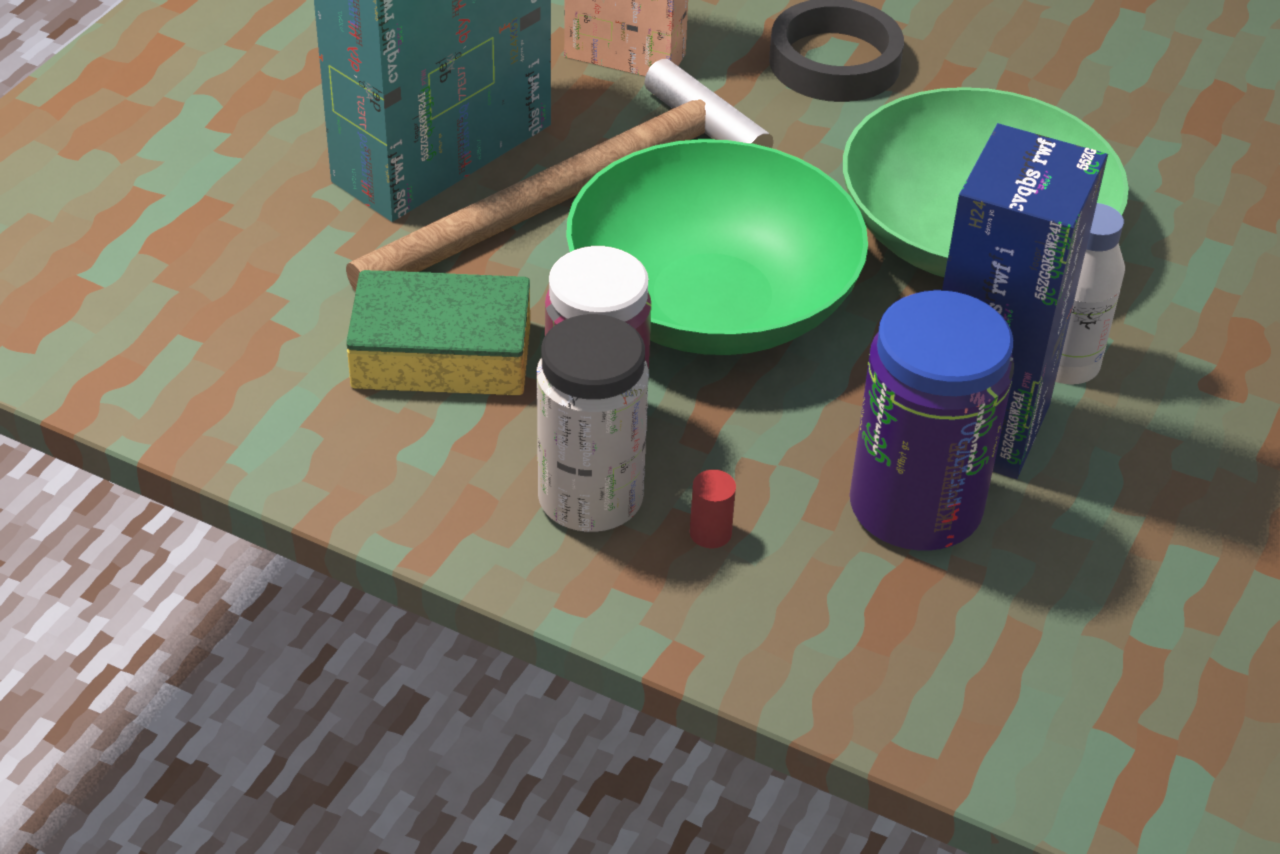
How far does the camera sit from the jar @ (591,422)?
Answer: The estimated depth of the jar @ (591,422) from the camera is 1.17 m.
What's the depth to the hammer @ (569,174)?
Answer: The distance from the camera to the hammer @ (569,174) comes out to 1.44 m.
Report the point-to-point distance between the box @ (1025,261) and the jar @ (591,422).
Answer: The box @ (1025,261) and the jar @ (591,422) are 0.25 m apart.
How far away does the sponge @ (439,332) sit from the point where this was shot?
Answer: Along the camera's viewing axis, the sponge @ (439,332) is 1.30 m out.
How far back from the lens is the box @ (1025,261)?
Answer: The box @ (1025,261) appears at a camera distance of 1.17 m.
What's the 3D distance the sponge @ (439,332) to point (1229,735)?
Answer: The actual distance between the sponge @ (439,332) and point (1229,735) is close to 0.52 m.
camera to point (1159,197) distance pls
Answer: The camera is separated from point (1159,197) by 1.47 m.
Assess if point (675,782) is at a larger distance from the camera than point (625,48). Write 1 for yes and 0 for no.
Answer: 1
